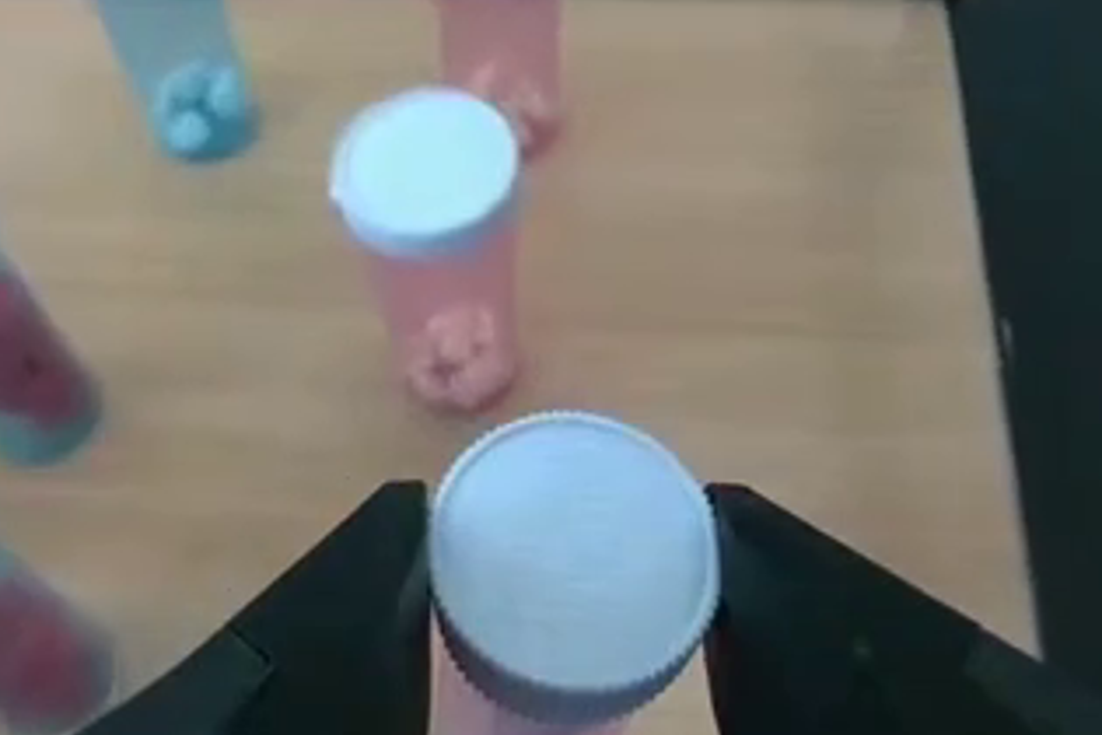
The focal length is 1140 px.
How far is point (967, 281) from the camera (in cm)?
20.1
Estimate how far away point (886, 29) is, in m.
0.238
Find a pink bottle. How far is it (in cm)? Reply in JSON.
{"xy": [428, 145], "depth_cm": 15.8}
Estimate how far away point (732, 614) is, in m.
0.092
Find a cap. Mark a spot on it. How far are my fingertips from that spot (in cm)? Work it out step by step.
Where the fingertips would meet: at (570, 534), depth ≈ 11.0 cm
Cap: at (575, 533), depth ≈ 8.5 cm
Forward = object depth − fingertip depth = 8.5 − 11.0 = -2.5 cm
Right of the fingertips ≈ -0.2 cm
Down from the fingertips ≈ -0.4 cm
Straight-line distance = √(forward² + right² + down²) = √((-2.5)² + (-0.2)² + (-0.4)²) = 2.5 cm
